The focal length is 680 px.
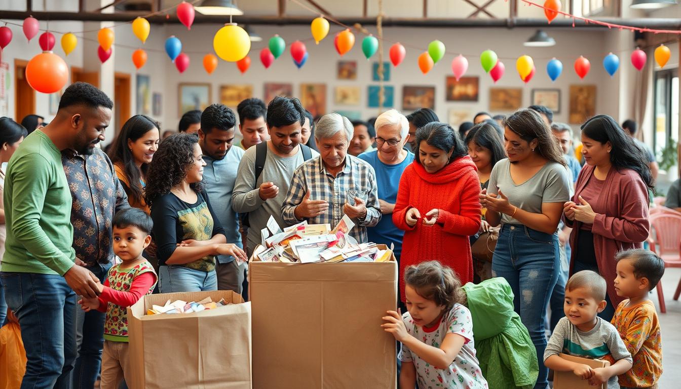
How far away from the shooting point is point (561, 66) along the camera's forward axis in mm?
8492

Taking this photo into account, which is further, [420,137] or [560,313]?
[560,313]

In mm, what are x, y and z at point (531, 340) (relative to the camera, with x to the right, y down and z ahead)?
(870, 667, 3100)

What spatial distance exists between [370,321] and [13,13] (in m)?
7.04

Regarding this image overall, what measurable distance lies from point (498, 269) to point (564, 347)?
691 mm

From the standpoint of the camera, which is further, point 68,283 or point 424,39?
point 424,39

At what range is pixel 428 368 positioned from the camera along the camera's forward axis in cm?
257

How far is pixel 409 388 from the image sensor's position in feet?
8.63

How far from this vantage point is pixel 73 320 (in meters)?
2.75

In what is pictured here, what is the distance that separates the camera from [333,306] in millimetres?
2314

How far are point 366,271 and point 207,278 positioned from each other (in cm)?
113

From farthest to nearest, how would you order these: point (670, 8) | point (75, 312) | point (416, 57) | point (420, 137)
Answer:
point (416, 57) > point (670, 8) > point (420, 137) > point (75, 312)

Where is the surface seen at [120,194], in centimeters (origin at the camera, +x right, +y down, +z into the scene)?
(-99, 0, 305)

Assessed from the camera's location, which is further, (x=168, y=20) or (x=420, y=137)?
(x=168, y=20)

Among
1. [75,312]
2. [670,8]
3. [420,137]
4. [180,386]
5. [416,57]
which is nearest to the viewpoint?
[180,386]

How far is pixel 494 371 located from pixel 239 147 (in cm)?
227

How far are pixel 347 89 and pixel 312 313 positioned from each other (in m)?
11.2

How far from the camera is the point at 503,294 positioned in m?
2.82

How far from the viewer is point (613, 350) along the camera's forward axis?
8.90 ft

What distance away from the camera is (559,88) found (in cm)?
1300

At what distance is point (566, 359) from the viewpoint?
8.79 feet

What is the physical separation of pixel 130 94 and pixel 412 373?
1035 centimetres

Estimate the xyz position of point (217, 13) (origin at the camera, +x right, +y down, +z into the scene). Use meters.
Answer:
(-1.44, -2.12, 7.95)
